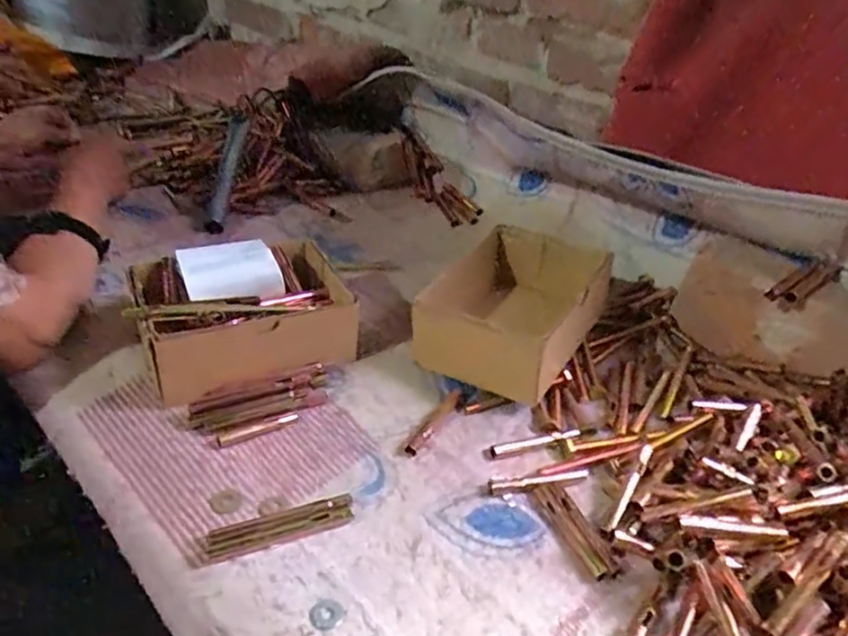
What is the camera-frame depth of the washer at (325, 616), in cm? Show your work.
Opposite edges: (308, 612), (346, 612)
Physical size across the view ≈ 2.4 cm
Apparent size = 346 - 308 = 38 px
Focal length ≈ 630 px
Depth = focal length * physical size / apparent size = 630 * 2.4 / 38 = 39.8 cm
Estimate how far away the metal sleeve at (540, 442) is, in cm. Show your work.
Opposite edges: (489, 452), (581, 432)
Physical size across the view ≈ 8.1 cm
Apparent size = sqrt((581 - 489)^2 + (452 - 432)^2) = 94 px
Depth = focal length * physical size / apparent size = 630 * 8.1 / 94 = 54.3 cm
